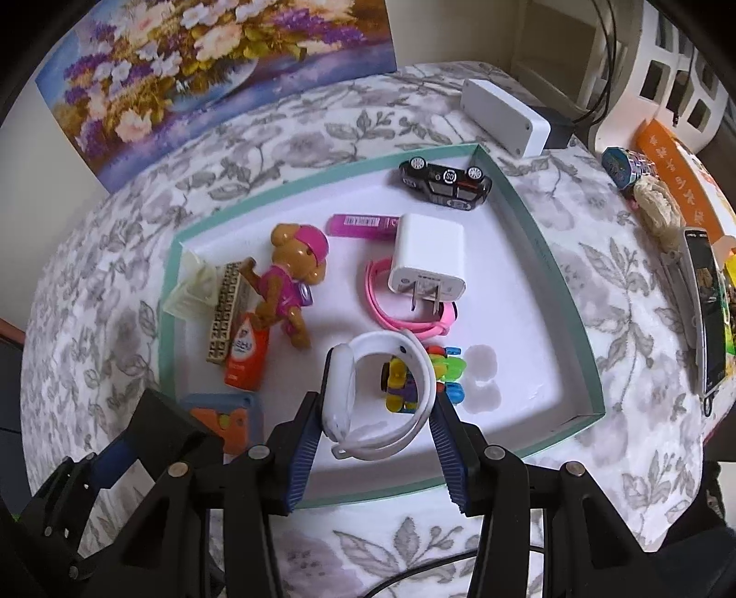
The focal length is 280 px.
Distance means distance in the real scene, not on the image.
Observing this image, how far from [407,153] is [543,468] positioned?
229 mm

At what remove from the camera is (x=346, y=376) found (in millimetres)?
110

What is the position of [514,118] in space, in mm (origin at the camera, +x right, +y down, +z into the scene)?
(137, -199, 195)

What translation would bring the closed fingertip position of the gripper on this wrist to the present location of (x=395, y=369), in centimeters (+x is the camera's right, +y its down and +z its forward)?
(1.1, -1.3, 1.5)

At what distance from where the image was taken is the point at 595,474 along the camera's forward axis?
136mm

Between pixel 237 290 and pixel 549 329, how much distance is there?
0.229 m

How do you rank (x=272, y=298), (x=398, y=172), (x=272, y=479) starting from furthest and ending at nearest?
(x=398, y=172) > (x=272, y=298) > (x=272, y=479)

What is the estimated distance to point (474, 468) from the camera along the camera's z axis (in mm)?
71

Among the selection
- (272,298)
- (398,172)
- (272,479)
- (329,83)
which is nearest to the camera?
(272,479)

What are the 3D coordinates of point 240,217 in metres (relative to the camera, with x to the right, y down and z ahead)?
(-0.119, -0.096, 0.221)

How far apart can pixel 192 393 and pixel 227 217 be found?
0.505 feet

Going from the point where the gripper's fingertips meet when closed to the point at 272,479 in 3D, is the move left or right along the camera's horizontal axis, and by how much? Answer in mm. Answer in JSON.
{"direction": "left", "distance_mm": 31}

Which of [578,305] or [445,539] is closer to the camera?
[445,539]

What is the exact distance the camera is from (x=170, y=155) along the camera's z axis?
1.078 ft

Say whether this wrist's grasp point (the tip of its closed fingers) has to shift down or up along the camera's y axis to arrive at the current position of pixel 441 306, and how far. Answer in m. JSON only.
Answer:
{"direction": "up", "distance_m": 0.047}

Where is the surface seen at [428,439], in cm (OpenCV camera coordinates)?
(3.4, 7.1, 16.3)

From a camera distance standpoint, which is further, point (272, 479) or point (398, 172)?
point (398, 172)

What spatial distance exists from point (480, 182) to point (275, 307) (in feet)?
0.550

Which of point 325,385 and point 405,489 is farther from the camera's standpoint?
point 405,489

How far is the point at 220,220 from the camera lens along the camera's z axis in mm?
216

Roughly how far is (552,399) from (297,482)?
16.6cm

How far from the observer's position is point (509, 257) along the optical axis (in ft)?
0.627

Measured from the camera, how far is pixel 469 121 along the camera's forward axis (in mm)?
250

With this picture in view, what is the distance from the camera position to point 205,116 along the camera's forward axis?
0.995 feet

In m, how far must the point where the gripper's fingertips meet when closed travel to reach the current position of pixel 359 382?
0.050

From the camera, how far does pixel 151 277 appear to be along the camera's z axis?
0.241 meters

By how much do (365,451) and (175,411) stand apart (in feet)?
0.323
